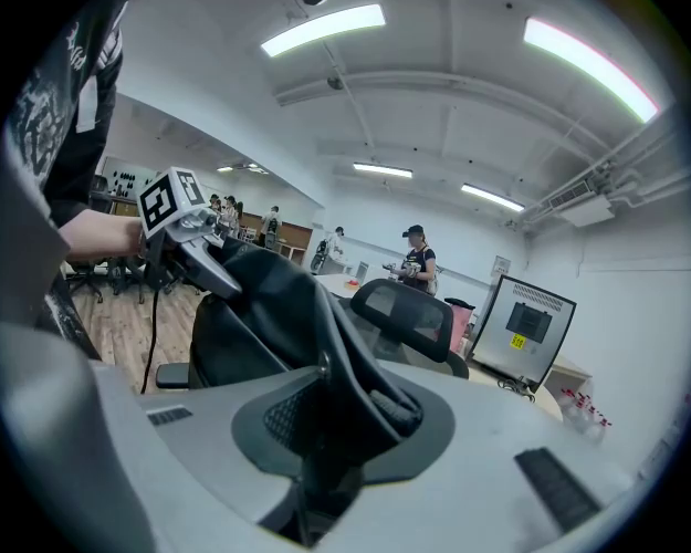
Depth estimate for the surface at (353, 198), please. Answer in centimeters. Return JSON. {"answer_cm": 478}
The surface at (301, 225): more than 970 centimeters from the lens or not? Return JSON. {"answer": false}
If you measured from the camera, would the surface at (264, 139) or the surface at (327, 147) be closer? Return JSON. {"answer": "surface at (264, 139)"}
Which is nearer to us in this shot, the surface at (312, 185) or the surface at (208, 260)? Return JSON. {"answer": "surface at (208, 260)"}
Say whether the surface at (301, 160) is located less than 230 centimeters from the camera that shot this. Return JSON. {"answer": false}
